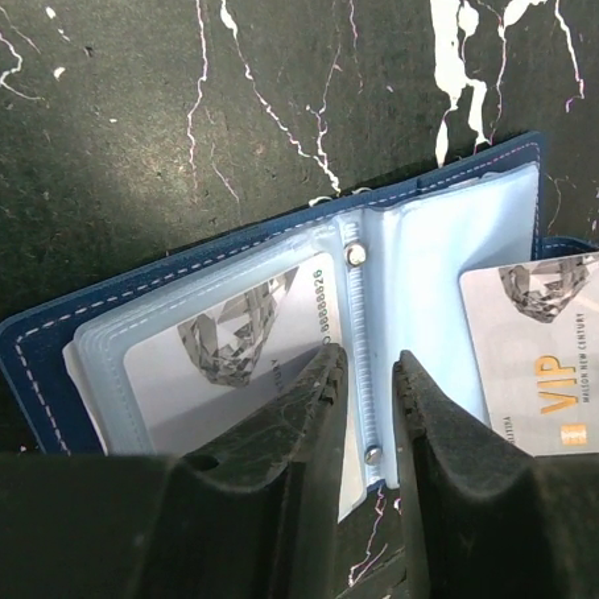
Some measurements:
(1) Would a rightward sideways sweep of the gripper, in the camera's view, be the direction that could clip the pale credit card at column 561, row 312?
Solution: Yes
(2) Is the wallet at column 145, row 360's pixel x-coordinate less than half the image width?
Solution: Yes
(3) To move the wallet at column 145, row 360 onto the spot of the pale credit card at column 561, row 312 by the shortest path, which way does it go in the image, left or right?
Solution: Right
